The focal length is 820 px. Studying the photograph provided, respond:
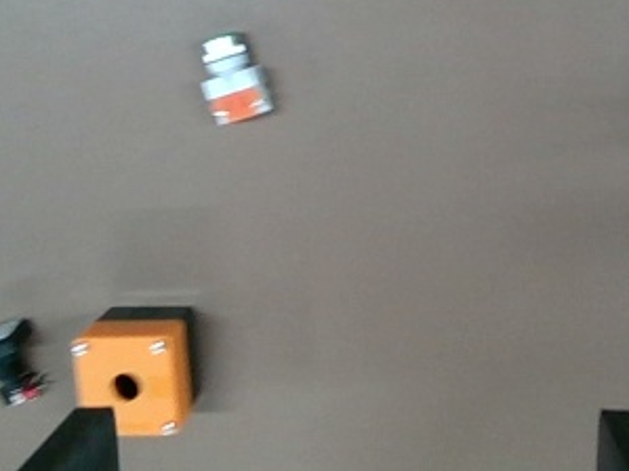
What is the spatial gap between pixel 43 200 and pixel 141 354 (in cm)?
15.0

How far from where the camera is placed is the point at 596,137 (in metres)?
0.589

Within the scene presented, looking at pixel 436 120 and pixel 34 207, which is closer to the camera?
pixel 436 120

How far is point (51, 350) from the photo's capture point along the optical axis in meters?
0.699

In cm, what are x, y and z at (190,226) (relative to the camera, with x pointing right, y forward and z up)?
(-9.5, 65.3, 0.9)

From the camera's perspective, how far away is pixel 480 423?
66.6 cm

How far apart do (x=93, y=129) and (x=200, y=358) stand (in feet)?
0.658

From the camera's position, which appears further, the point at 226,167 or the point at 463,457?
the point at 463,457

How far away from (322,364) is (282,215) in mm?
126

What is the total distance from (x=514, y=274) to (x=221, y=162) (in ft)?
0.792

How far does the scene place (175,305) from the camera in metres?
0.674

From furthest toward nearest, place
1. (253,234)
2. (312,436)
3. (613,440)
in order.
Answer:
(312,436) → (253,234) → (613,440)

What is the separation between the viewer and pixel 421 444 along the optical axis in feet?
2.226

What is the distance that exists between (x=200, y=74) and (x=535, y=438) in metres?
0.392

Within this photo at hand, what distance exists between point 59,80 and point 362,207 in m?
0.249

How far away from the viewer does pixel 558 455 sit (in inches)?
26.18

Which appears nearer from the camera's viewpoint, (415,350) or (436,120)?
(436,120)

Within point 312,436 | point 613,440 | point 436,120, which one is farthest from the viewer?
point 312,436

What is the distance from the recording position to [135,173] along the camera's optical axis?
2.123ft

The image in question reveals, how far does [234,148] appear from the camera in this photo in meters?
0.631

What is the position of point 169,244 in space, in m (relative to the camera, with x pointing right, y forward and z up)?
(-0.112, 0.660, -0.006)

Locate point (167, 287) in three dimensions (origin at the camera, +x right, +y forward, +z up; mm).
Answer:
(-115, 670, -39)

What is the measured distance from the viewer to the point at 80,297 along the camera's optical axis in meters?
0.683
